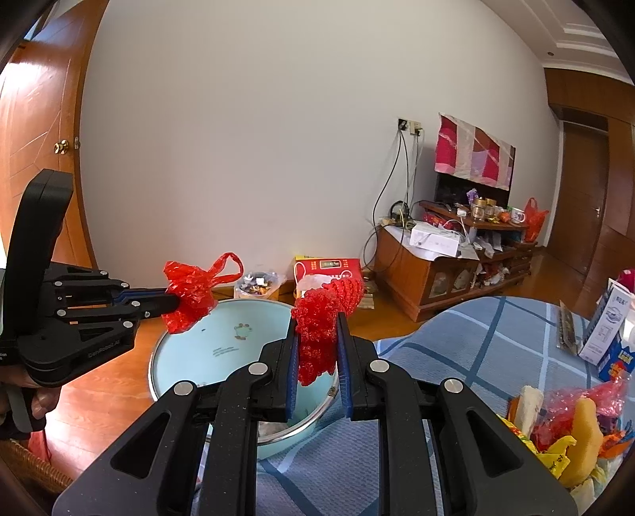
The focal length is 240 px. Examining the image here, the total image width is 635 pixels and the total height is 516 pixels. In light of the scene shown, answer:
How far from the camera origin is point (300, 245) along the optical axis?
1.38 m

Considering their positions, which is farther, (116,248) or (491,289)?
(491,289)

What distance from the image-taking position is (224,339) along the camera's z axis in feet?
1.14

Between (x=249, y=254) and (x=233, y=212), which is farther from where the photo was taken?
(x=249, y=254)

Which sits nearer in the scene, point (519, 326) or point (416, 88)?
point (519, 326)

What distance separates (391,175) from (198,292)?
4.573ft

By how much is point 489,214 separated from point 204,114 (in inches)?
65.48

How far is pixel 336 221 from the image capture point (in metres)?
1.38

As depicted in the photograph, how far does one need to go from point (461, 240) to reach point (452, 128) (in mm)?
667

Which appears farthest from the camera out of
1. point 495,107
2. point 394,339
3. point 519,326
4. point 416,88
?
point 495,107

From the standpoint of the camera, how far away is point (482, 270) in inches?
52.18

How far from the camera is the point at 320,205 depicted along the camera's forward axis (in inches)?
51.96

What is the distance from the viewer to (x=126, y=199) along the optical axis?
0.97 m

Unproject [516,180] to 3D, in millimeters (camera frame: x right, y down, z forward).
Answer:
(2063, -818, 1757)

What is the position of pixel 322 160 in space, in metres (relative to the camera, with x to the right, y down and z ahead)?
(0.045, -0.530, 1.219)

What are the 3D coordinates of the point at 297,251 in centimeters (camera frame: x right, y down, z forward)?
(-9.4, -5.5, 138.9)

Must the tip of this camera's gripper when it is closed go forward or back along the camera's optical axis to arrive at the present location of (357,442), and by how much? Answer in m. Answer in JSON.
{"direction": "forward", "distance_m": 0.025}

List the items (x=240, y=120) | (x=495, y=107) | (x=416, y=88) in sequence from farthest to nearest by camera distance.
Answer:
1. (x=495, y=107)
2. (x=416, y=88)
3. (x=240, y=120)

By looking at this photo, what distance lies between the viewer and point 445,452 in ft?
0.15

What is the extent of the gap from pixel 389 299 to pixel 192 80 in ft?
5.33

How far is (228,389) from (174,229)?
1297 millimetres

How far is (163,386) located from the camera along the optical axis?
0.21 m

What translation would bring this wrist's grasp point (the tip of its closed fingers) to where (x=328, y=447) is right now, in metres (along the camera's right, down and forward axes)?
(0.011, 0.119, 0.031)

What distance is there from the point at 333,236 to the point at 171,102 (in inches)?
45.98

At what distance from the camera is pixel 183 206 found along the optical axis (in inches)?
43.38

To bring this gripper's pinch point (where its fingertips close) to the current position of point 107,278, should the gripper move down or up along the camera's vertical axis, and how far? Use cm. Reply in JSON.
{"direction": "up", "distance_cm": 2.1}

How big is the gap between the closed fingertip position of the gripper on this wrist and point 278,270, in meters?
1.29
